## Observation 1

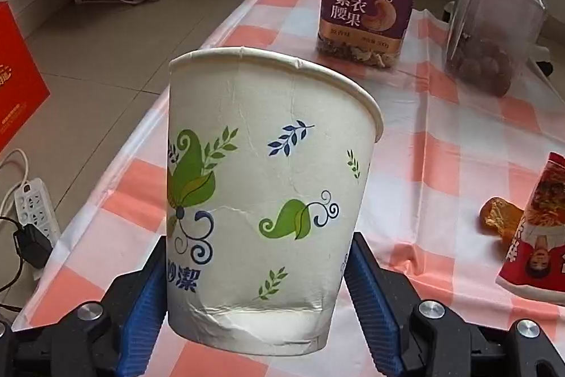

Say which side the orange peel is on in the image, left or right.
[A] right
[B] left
A

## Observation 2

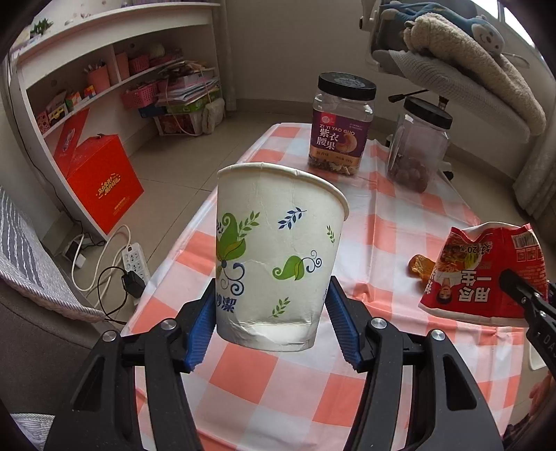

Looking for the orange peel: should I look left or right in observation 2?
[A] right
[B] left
A

